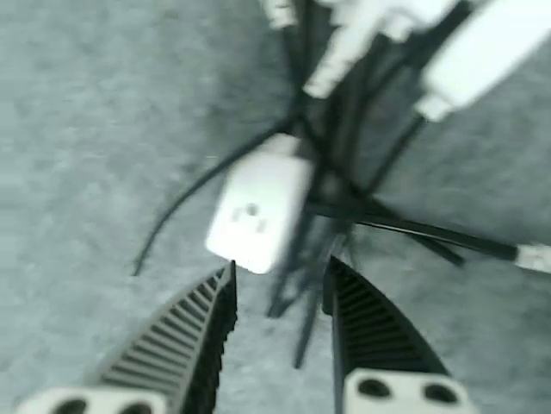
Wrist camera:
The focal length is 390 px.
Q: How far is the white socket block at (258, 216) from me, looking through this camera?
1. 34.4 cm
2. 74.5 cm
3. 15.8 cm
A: 3.
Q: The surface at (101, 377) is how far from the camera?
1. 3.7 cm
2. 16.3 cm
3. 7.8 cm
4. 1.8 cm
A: 3.
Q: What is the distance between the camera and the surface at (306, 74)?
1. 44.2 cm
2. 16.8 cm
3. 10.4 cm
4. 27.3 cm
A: 2.
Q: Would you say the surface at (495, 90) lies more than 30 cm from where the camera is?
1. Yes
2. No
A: 2.
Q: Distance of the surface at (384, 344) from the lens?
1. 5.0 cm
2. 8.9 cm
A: 2.
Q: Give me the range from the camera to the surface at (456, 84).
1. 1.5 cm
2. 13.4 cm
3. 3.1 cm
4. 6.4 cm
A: 2.
